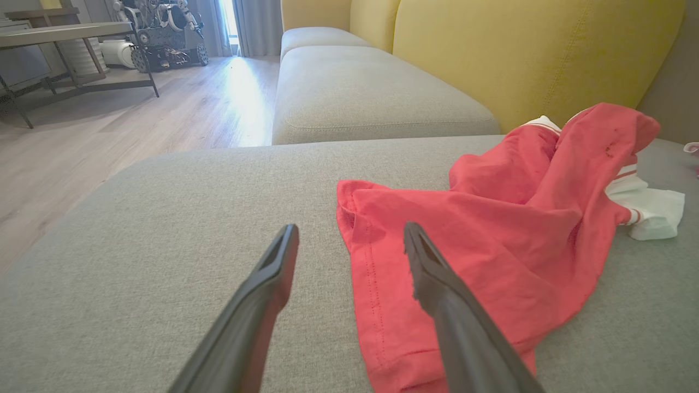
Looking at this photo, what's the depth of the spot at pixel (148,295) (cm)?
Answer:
19.7 cm
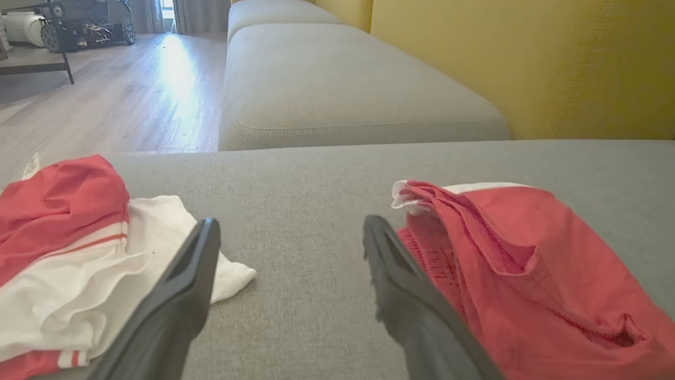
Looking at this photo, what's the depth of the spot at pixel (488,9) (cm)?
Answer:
86.5 cm
